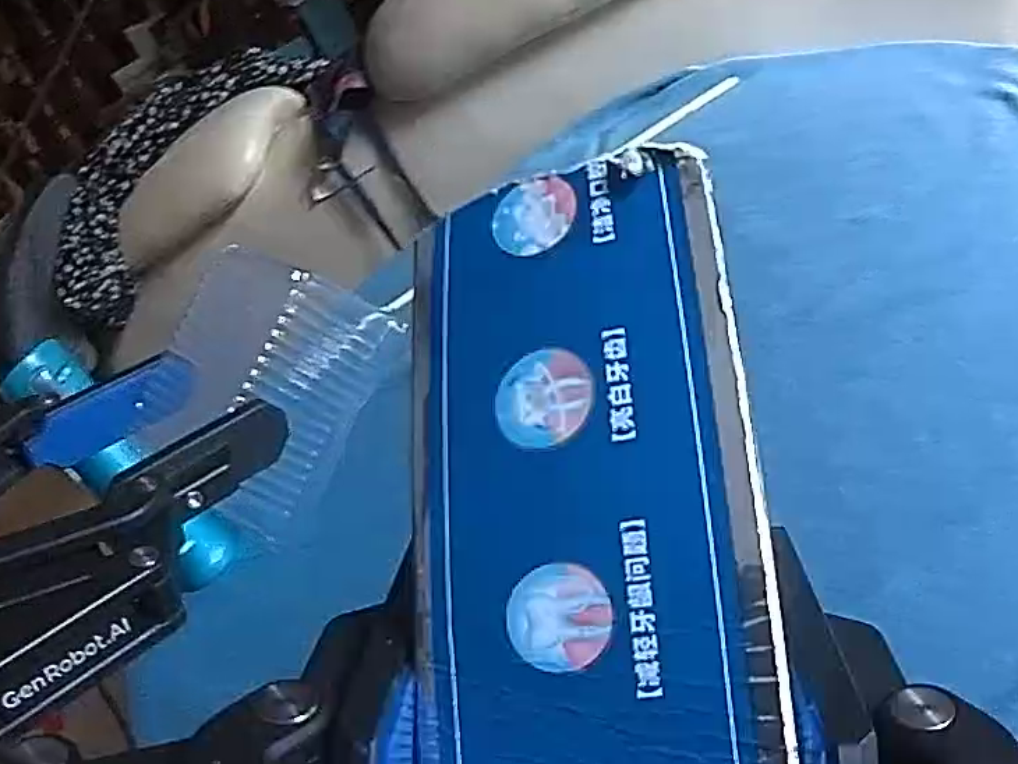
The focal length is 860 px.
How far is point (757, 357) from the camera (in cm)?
49.8
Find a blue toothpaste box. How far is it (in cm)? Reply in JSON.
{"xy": [597, 625], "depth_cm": 9.2}
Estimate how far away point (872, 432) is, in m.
0.404
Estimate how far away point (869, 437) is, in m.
0.403
